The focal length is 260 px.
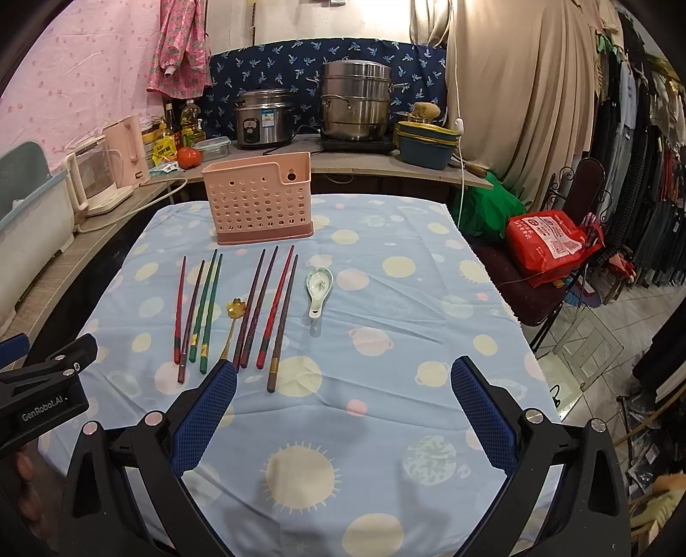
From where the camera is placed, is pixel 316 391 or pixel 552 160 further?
pixel 552 160

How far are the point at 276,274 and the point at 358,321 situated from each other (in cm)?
15.0

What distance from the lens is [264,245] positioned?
454 mm

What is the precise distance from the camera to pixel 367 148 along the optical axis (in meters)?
0.889

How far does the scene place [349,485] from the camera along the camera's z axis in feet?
0.603

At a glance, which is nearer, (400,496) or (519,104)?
(400,496)

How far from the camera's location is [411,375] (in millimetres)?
272

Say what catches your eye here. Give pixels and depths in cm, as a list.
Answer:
- blue spotted cloth (386, 300): 35.6 cm
- red bag (549, 242): 79.4 cm
- pink perforated utensil holder (258, 200): 41.6 cm
- gold spoon (232, 319): 32.5 cm
- white ceramic spoon (318, 289): 36.9 cm

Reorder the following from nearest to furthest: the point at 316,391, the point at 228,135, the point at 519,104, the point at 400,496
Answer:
the point at 400,496
the point at 316,391
the point at 519,104
the point at 228,135

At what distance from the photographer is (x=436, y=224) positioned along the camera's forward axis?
1.788ft

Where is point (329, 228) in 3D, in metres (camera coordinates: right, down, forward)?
(-0.028, -0.115, 0.502)

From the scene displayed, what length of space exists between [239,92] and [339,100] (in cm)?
63.1

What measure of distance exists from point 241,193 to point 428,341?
14.44 inches

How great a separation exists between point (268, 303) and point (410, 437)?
24.2cm

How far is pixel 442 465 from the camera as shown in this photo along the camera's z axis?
0.637 feet

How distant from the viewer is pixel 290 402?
0.801ft

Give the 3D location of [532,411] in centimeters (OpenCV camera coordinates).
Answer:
(6.2, 4.1, 6.5)

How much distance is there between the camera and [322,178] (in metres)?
0.835
